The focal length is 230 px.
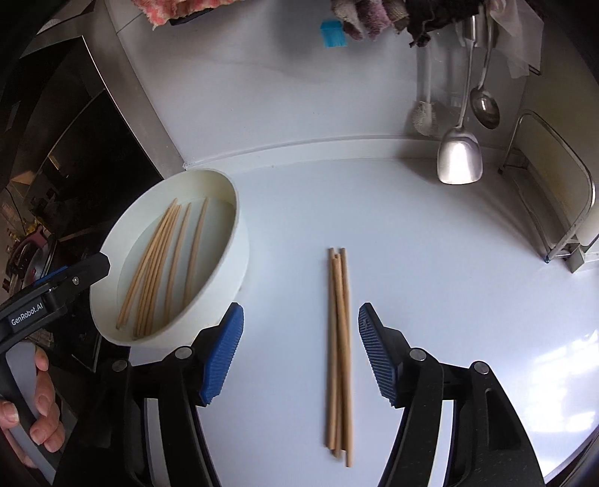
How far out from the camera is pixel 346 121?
1.128ft

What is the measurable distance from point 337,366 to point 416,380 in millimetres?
165

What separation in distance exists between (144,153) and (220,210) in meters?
0.189

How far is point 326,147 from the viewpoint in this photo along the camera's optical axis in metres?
0.381

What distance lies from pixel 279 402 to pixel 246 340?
8.1 centimetres

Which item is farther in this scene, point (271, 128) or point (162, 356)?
point (271, 128)

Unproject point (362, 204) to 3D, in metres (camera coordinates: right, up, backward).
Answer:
(0.090, 0.071, -0.327)

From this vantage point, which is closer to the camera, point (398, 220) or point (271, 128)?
point (398, 220)

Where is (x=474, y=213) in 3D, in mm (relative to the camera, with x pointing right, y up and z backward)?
(270, 61, -280)

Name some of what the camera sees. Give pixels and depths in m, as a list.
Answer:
- white counter (431, 240): 0.273 m

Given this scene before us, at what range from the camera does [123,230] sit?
33.0cm

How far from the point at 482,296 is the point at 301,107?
1.268 ft

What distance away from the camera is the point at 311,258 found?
0.964ft

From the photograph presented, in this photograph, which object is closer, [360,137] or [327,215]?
[327,215]

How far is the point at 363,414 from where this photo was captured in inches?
7.09

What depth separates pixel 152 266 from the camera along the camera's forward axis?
0.986 feet

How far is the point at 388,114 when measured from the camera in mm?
320

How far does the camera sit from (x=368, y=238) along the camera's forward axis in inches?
11.54
